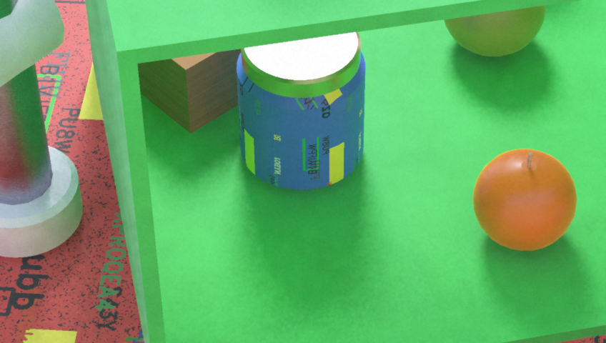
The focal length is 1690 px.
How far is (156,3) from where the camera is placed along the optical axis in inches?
31.76

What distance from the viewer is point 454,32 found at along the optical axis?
1157 mm

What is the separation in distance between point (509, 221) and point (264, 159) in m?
0.16

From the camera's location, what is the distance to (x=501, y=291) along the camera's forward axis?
3.369 feet

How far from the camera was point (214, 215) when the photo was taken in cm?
107.4

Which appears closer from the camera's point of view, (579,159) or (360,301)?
(360,301)

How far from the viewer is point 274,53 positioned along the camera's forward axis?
1038 mm

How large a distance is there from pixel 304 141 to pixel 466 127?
0.442 ft

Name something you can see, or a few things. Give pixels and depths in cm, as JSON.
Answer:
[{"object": "jar", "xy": [302, 110], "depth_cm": 103.2}]

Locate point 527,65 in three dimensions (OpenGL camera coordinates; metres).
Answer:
(0.156, 0.074, -1.173)

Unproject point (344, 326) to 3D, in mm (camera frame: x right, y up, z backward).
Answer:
(25, -93, -1008)

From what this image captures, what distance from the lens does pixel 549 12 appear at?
1214mm

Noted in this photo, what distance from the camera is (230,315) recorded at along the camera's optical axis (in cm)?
101.5

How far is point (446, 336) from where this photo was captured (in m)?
1.00

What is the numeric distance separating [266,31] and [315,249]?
28.6cm

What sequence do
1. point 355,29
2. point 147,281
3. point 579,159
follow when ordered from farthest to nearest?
point 579,159 → point 147,281 → point 355,29

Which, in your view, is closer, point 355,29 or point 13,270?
point 355,29

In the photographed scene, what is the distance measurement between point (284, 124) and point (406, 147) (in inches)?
4.32
